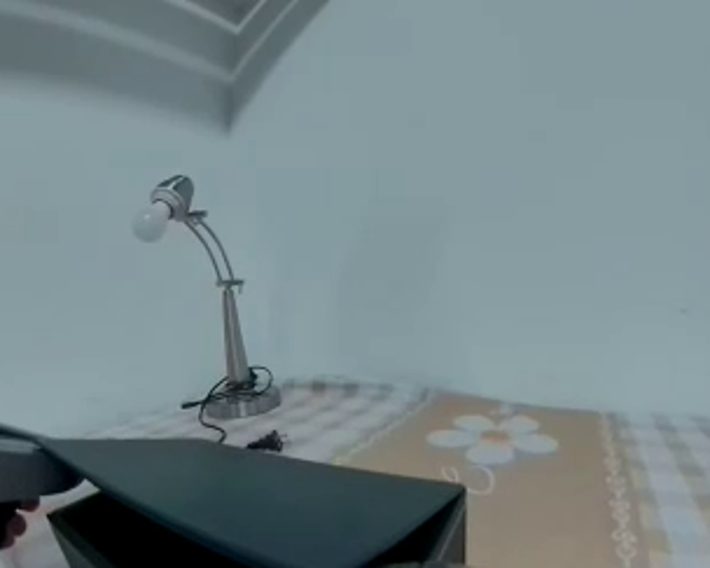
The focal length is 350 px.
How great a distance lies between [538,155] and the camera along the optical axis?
0.569m

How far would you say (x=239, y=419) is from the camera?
599mm

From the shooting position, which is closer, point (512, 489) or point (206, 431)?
point (512, 489)

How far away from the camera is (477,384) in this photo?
60.3 cm

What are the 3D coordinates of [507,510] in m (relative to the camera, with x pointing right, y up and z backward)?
(0.132, -0.195, -0.243)

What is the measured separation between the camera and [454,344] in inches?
24.93

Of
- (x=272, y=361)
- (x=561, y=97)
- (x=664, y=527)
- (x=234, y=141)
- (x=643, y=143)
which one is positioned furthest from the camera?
(x=234, y=141)

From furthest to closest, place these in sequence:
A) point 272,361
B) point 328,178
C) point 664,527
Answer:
point 272,361 → point 328,178 → point 664,527

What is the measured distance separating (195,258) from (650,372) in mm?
1013

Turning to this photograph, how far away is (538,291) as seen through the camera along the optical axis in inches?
21.89

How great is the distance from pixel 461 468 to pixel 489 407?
237 mm

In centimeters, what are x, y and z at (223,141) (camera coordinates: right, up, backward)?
(-36.8, 40.5, -100.1)

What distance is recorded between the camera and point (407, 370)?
0.685 meters

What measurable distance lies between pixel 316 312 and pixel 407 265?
0.245 metres

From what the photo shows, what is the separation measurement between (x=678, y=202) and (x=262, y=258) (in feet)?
2.876

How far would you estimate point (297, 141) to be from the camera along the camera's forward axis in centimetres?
86.2

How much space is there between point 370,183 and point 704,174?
0.608 m

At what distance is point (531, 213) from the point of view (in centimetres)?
57.1

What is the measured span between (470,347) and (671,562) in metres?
0.490

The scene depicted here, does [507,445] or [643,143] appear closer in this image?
[507,445]

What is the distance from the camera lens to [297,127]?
0.865 m

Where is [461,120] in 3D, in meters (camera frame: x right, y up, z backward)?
(0.187, 0.315, -0.649)

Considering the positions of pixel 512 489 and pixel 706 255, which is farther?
pixel 706 255
